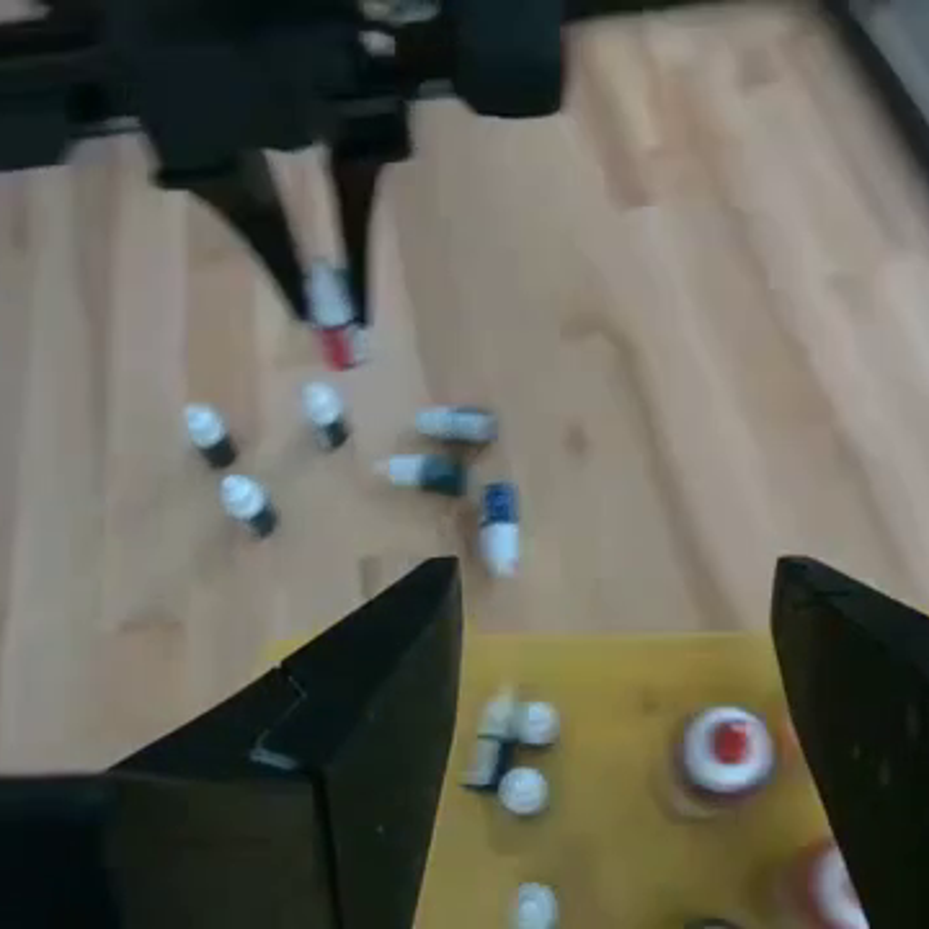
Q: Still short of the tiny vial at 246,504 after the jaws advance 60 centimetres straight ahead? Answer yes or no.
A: no
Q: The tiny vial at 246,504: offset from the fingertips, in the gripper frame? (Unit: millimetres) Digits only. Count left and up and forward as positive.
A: [+163, -111, +284]
